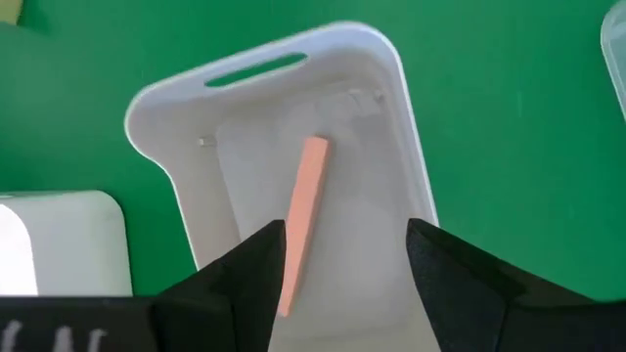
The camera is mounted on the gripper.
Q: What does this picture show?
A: A black gripper is above a pale container holding a single pinkish-orange bar, on a green surface with parts of other objects at the edges.
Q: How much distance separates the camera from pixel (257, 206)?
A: Approximately 23.2 cm.
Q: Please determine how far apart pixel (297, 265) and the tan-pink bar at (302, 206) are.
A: Approximately 4.0 cm.
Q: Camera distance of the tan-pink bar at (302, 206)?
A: Approximately 20.9 cm.
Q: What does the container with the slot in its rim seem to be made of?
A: It seems to be made of plastic.
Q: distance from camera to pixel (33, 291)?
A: Approximately 18.1 cm.
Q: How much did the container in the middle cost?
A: Can't tell from the photo.
